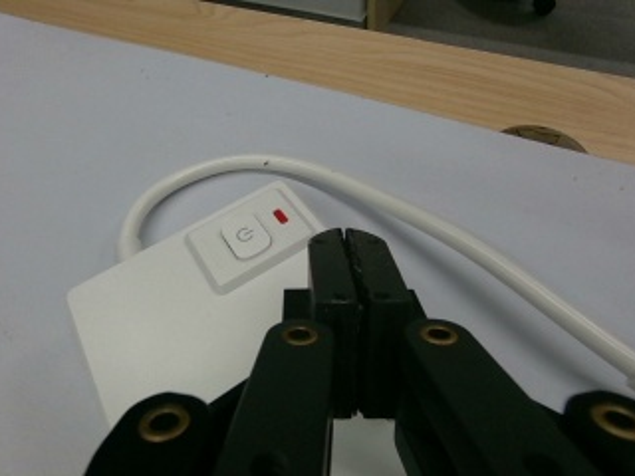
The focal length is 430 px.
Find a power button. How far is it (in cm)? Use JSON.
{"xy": [247, 238], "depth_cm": 14.4}
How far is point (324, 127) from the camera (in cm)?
21.2
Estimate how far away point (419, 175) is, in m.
0.19
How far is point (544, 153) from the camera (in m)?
0.19
